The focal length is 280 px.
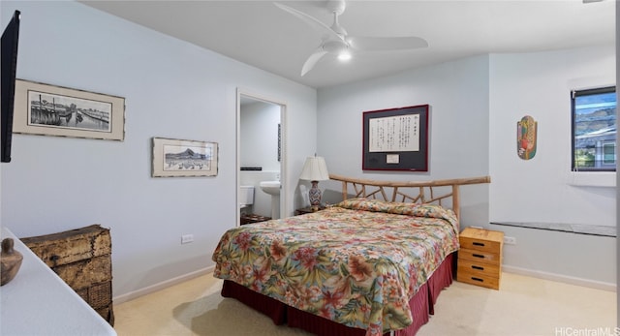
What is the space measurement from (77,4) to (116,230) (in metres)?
1.93

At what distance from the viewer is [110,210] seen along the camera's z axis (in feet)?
8.23

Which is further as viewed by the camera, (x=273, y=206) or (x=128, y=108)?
(x=273, y=206)

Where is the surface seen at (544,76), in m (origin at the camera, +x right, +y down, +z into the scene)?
(2.69, -1.05, 3.25)

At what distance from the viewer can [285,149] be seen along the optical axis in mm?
4301

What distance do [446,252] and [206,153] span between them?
2.69 metres

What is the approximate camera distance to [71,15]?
2309mm

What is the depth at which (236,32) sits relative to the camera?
2.82m

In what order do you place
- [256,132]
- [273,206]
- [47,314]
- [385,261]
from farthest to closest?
[256,132], [273,206], [385,261], [47,314]

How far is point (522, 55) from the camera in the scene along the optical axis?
10.9ft

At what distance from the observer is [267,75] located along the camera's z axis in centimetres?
400

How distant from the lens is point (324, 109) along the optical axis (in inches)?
189

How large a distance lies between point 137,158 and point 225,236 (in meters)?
1.14

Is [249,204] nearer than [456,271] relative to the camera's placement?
No

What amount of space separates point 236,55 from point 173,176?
1.61 metres

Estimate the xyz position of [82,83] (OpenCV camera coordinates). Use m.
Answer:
(-1.89, -0.70, 2.37)

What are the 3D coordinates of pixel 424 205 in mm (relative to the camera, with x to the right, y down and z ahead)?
(1322, 435, 3266)

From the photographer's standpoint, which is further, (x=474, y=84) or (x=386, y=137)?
(x=386, y=137)

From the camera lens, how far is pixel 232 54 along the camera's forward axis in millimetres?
3387

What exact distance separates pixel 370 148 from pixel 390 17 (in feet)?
6.75

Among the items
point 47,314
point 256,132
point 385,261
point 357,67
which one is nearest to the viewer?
point 47,314

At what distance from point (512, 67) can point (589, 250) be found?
211cm

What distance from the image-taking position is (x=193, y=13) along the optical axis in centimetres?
248
